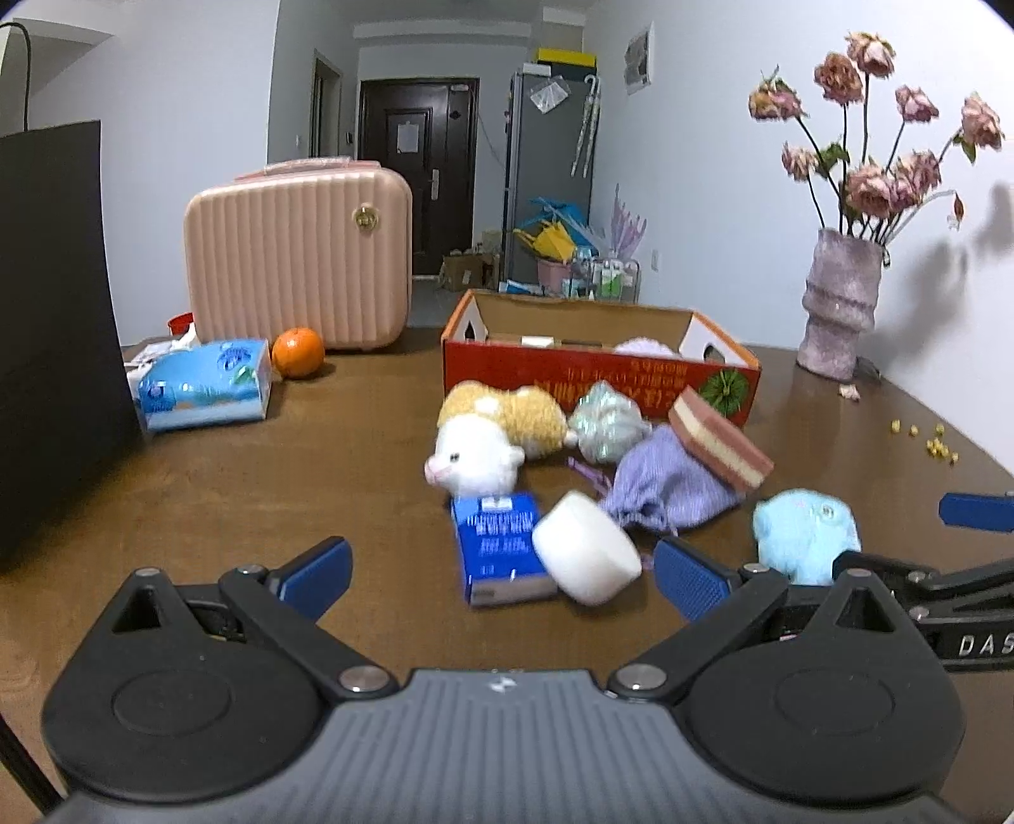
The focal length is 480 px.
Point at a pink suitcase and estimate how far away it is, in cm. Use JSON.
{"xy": [298, 260], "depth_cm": 51.9}
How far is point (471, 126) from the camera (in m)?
4.046
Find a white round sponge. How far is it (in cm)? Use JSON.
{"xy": [586, 557], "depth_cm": 23.0}
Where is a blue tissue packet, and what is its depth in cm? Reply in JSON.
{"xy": [203, 383], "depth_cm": 38.9}
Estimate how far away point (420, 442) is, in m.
0.410
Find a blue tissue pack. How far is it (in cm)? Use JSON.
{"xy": [500, 545], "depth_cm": 26.4}
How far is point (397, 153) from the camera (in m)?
4.100
